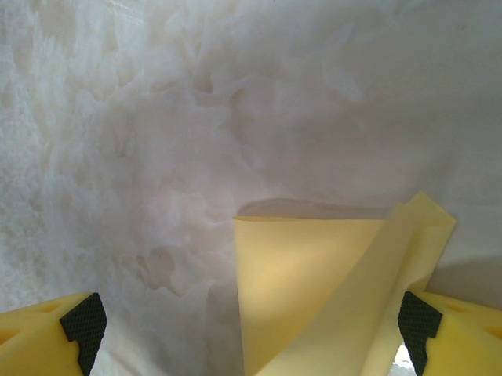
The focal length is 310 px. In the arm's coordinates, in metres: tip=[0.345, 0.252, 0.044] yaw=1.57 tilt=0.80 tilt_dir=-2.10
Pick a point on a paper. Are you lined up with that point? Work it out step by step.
Paper: at (323, 283)
Where the gripper would land if it went straight down: (301, 282)
Offset right in the image ≈ 0.008 m
Offset up in the image ≈ 0.001 m
Image right, in the arm's axes = (cos(yaw), sin(yaw)) = (cos(1.57), sin(1.57)) = (0.001, 1.000)
Image up, in the arm's axes = (-sin(yaw), cos(yaw)) = (-1.000, 0.001)
Move = offset right · image right + offset up · image up = 0.008 · (0.001, 1.000) + 0.001 · (-1.000, 0.001) = (-0.001, 0.008) m
New position = tip + move = (0.345, 0.252) + (-0.001, 0.008) = (0.344, 0.260) m
Length of the move = √((-0.001)² + 0.008²) = 0.008 m
Lined up (within 0.02 m)? 0.008 < 0.02, so yes
